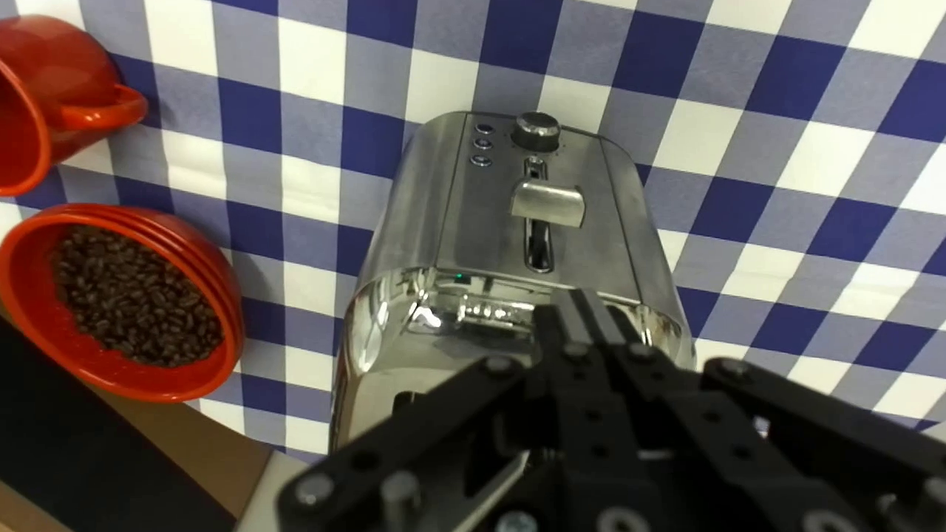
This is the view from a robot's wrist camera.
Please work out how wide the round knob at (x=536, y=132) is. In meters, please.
It measures about 0.024 m.
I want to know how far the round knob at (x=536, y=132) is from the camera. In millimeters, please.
About 287 mm.
